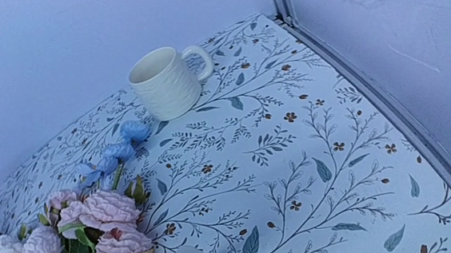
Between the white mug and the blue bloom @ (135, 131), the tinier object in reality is the blue bloom.
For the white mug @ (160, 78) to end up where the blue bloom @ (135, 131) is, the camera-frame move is 4.5 cm to the left, 7.3 cm down and 3.0 cm forward.
